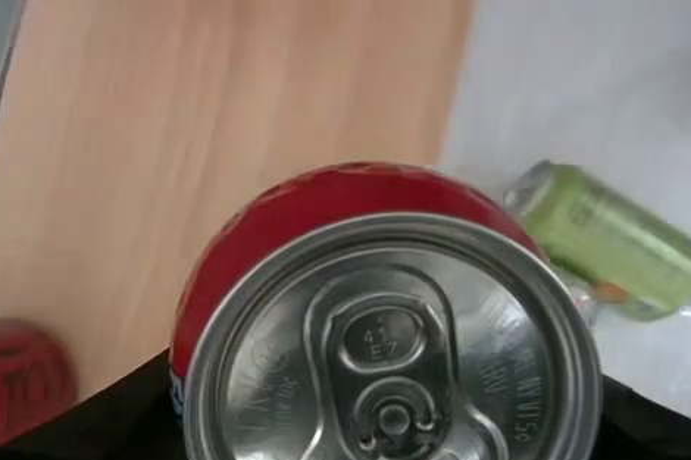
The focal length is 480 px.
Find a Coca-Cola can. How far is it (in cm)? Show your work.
Location: (384, 357)
Edges: (172, 346), (593, 346)
Size in the image = 593 - 172 = 421 px
Physical size ≈ 6.2 cm
Depth = focal length · physical size / size in the image = 480 · 6.2 / 421 = 7.1 cm
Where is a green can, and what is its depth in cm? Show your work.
Location: (641, 263)
Edges: (580, 278), (629, 200)
Size in the image = √((629 - 580)² + (278 - 200)²) = 92 px
Physical size ≈ 5.6 cm
Depth = focal length · physical size / size in the image = 480 · 5.6 / 92 = 29.2 cm
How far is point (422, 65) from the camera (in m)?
0.206
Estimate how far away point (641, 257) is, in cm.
28.9
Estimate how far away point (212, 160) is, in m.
0.206
